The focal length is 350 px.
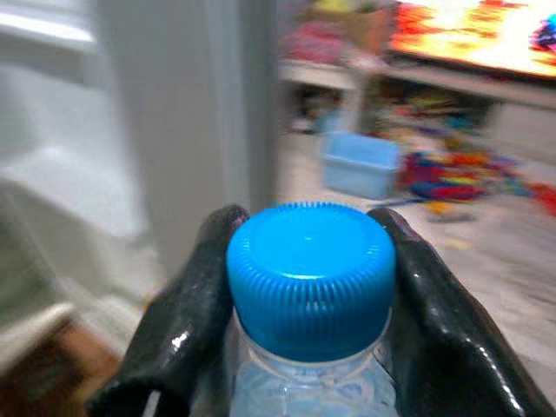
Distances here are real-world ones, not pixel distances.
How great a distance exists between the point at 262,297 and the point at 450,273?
0.120 feet

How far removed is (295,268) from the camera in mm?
62

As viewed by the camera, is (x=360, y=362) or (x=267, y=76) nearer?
(x=360, y=362)

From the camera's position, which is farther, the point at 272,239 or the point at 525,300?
the point at 525,300

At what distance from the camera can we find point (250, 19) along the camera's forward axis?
234mm

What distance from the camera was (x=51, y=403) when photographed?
847mm

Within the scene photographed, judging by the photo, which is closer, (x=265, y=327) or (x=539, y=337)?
(x=265, y=327)

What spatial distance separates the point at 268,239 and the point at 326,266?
0.013 m

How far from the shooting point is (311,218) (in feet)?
0.247

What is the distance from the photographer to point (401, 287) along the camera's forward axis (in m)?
0.067

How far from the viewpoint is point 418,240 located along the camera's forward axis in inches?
2.93

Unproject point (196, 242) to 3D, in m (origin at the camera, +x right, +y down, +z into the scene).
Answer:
(-0.017, 0.009, 0.076)

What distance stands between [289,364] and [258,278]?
1.9cm

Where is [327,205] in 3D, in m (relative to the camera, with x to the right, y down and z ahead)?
(0.012, 0.001, 0.079)

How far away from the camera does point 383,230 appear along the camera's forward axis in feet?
0.240

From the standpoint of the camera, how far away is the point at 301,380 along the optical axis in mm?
68
